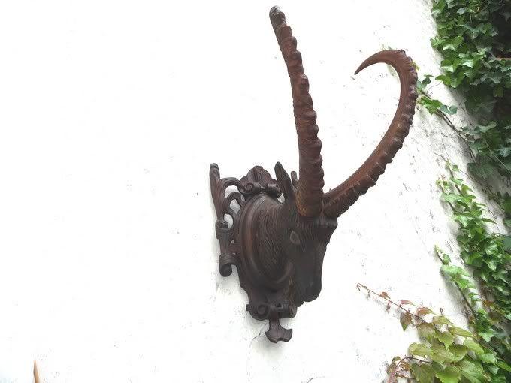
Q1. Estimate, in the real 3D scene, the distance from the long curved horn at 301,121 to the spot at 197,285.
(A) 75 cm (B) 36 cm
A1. (A) 75 cm

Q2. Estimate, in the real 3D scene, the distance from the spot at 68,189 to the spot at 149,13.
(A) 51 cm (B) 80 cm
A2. (B) 80 cm

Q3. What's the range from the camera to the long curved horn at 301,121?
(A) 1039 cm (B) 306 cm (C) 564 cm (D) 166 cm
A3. (D) 166 cm

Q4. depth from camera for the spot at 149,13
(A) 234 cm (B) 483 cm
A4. (A) 234 cm

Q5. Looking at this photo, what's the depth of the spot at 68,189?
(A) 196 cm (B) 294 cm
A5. (A) 196 cm

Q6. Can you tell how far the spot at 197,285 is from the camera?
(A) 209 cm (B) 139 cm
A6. (A) 209 cm

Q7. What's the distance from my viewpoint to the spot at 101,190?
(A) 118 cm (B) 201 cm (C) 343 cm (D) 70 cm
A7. (B) 201 cm

